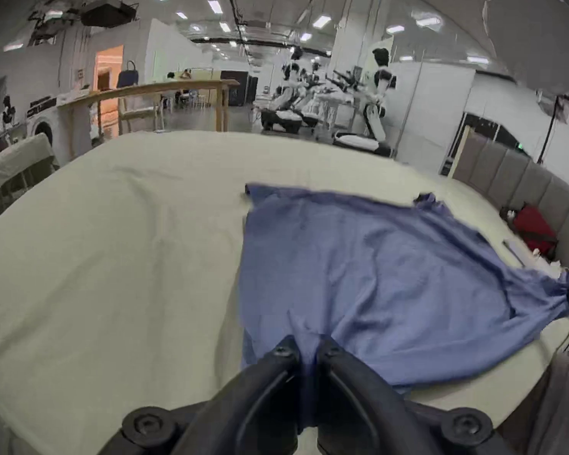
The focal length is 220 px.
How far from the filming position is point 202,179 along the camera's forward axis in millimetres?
480

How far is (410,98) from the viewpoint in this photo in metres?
2.692

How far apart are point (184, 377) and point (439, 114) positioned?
11.330 ft

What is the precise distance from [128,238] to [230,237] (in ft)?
0.538

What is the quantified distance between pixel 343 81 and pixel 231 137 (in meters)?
1.898

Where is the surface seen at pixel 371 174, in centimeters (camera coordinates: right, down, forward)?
(30.3, -19.3, 72.2)

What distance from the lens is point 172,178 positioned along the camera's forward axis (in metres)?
0.465

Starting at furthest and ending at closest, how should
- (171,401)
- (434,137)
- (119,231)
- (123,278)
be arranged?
(434,137) → (119,231) → (123,278) → (171,401)

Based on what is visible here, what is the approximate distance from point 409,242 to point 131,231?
47.2 cm

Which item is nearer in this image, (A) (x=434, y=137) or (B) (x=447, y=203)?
(B) (x=447, y=203)

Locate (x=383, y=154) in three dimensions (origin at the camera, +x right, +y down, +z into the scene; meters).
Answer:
(1.195, -0.925, 2.408)

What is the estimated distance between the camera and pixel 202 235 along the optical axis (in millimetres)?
311

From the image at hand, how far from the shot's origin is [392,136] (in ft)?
10.493

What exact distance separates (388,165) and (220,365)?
40.97 inches

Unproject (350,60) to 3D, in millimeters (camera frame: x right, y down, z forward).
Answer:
(1577, -4399, 4452)

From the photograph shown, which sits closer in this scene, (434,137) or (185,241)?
(185,241)

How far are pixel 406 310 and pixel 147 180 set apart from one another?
56.8cm

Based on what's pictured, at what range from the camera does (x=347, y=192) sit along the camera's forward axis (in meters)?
0.523

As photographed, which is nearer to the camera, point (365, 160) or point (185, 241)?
point (185, 241)

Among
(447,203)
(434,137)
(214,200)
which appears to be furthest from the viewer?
(434,137)

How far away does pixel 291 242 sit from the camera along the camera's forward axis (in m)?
0.307

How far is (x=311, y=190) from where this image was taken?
1.536 feet

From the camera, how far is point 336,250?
0.302 meters
